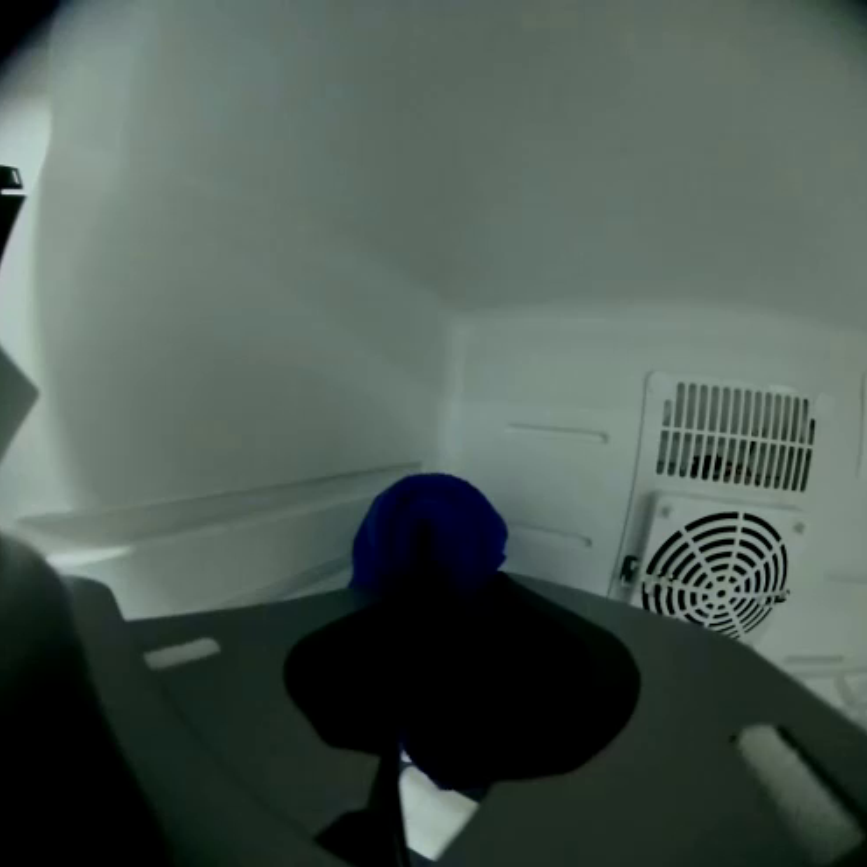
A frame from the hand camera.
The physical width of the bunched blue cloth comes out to 1.7 inches.
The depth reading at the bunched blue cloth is 3.8 inches.
